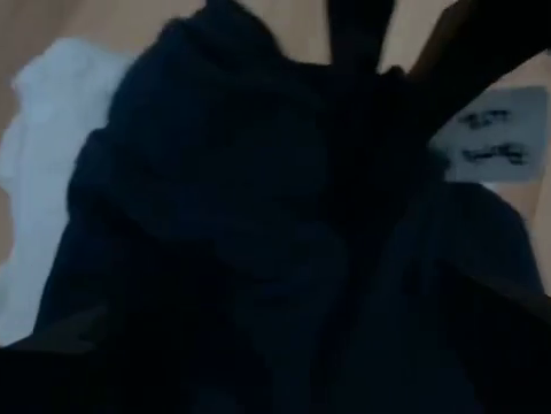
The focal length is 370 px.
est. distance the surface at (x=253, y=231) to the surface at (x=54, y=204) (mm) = 127
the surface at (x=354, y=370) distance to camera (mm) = 111
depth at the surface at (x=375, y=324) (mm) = 114
